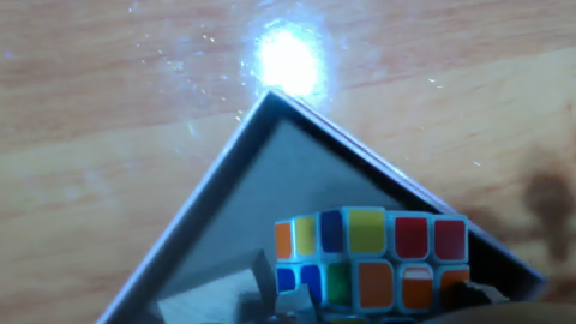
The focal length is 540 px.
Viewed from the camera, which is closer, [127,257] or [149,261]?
[149,261]

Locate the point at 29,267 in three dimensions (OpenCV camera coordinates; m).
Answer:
(-0.151, 0.061, 0.318)

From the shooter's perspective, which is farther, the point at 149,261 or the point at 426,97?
the point at 426,97

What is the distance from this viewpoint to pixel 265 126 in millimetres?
290

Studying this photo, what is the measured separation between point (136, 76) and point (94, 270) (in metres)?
0.116

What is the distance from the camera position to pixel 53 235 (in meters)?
0.316

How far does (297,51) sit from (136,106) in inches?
3.80

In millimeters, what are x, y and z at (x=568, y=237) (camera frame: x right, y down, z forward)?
(158, 42, 307)

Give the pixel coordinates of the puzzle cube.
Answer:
(371,265)

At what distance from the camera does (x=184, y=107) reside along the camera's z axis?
0.310 meters

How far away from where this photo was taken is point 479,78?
30.3 cm

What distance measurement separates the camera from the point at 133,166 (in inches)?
12.30

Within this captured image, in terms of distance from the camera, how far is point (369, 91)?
0.306 metres

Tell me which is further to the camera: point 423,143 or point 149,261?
point 423,143

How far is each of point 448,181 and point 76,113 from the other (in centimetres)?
21.5

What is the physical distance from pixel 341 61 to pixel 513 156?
0.360 feet

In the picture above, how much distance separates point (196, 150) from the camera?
31.1 centimetres

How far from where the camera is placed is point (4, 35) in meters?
0.310
